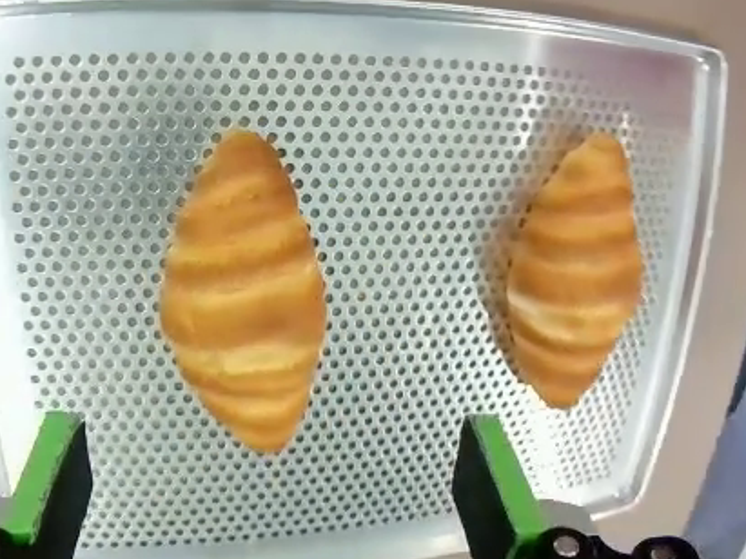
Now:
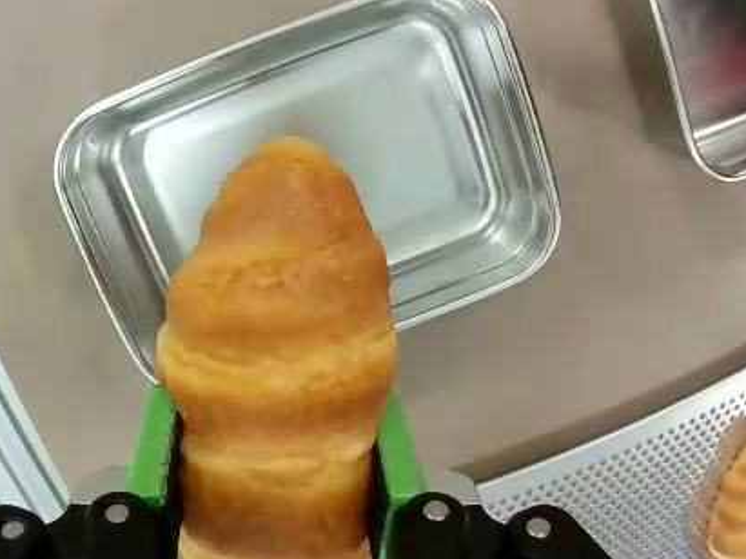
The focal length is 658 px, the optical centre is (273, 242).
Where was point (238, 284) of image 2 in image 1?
moved
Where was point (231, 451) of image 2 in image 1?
moved
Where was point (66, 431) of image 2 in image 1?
out of view
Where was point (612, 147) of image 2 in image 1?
out of view
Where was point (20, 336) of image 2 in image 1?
out of view
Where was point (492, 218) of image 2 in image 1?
out of view
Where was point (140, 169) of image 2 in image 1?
out of view
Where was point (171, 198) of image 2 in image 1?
out of view
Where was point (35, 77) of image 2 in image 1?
out of view
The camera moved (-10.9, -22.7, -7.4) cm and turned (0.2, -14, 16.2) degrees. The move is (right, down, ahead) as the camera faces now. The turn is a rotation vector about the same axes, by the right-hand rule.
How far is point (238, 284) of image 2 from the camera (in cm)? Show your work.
Match in image 1: it moved, so can't triangulate
Estimated depth ≈ 11.7 cm
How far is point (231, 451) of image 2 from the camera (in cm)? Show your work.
Match in image 1: it moved, so can't triangulate
Estimated depth ≈ 11.7 cm
